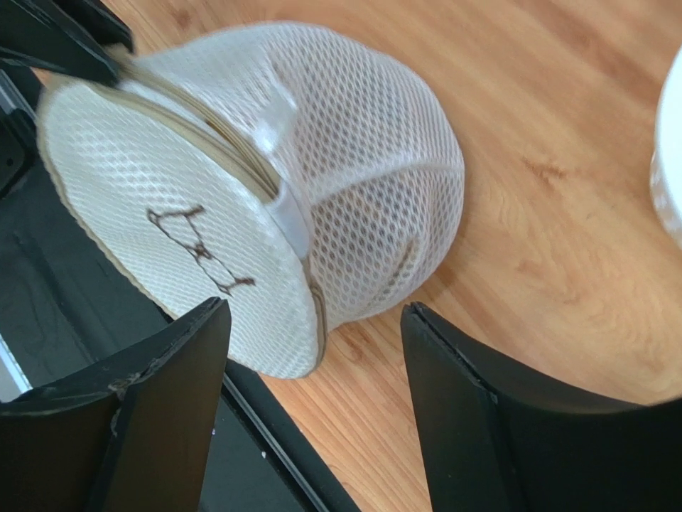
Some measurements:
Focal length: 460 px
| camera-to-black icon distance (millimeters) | 191 |
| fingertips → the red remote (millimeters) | not found |
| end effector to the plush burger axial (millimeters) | no plush burger visible |
